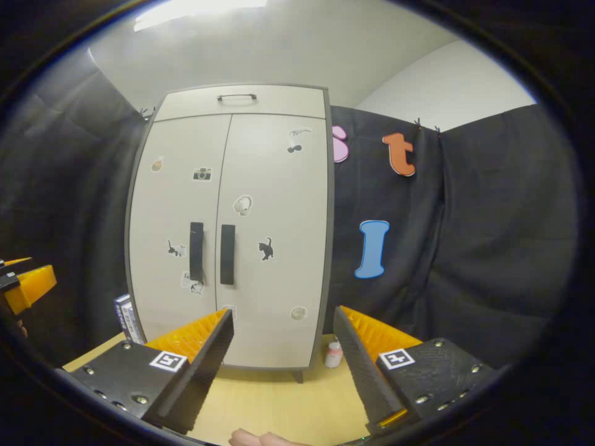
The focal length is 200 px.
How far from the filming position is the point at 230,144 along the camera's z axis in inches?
17.98

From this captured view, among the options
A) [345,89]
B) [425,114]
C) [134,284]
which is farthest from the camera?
[345,89]

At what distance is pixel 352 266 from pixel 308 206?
0.64 meters

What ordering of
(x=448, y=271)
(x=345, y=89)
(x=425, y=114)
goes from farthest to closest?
(x=345, y=89)
(x=425, y=114)
(x=448, y=271)

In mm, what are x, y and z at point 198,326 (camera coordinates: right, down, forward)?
(-68, 82, 109)

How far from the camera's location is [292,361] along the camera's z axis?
459 millimetres

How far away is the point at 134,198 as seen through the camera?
411 millimetres

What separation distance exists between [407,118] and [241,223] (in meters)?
1.62

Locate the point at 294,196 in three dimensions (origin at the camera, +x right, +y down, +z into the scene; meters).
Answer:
(-0.008, -0.071, 0.466)

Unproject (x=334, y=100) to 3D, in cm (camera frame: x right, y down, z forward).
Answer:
(52.1, -181.5, 210.0)

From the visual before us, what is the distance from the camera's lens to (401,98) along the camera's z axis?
1.28m

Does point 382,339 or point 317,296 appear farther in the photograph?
point 317,296

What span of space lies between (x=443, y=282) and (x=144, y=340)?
51.90 inches

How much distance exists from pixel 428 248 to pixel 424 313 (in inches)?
16.53

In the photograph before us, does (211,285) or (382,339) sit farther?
(211,285)

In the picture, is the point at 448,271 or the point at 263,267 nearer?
the point at 263,267

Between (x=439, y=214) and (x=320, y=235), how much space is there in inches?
33.04

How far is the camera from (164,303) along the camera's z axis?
16.64 inches

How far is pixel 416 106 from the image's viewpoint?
111.7 centimetres

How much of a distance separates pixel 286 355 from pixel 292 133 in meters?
0.71

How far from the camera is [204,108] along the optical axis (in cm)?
45.4

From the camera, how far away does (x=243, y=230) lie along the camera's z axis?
44.8 centimetres

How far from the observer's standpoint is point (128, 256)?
397mm
